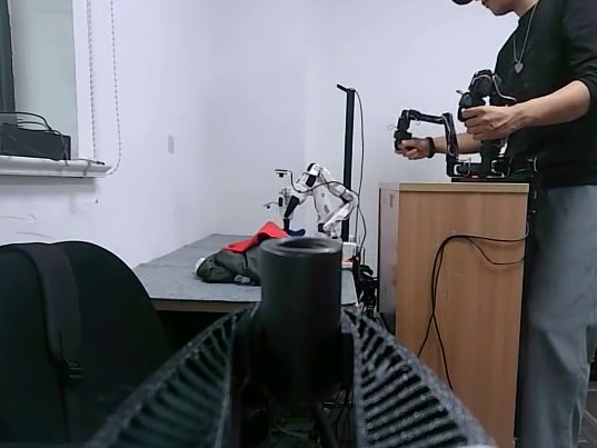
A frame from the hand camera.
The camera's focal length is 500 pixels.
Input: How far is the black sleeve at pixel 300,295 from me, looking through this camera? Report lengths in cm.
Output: Roughly 12.1 centimeters
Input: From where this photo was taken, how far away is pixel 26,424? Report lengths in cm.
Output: Roughly 66.2 centimeters
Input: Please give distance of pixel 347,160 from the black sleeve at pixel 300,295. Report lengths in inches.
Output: Roughly 57.9 inches
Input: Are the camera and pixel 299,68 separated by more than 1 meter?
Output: Yep
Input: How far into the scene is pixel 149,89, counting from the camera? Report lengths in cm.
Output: Roughly 144.6 centimeters
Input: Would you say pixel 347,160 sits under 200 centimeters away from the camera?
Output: Yep
